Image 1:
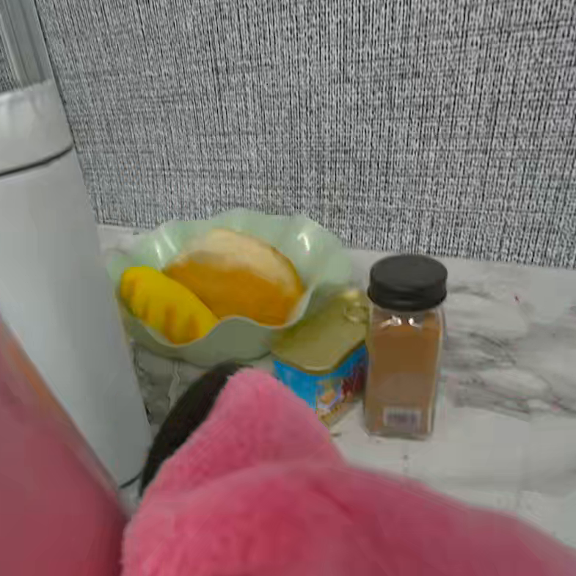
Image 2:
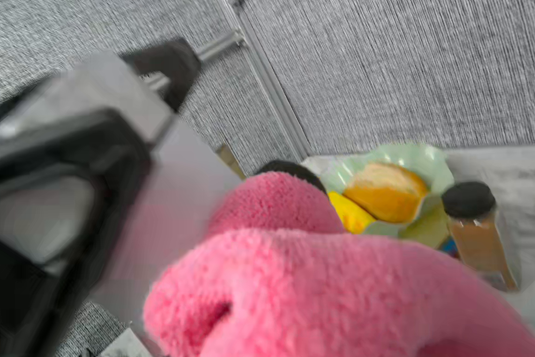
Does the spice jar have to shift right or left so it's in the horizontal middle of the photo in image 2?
left

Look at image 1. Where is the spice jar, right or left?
right

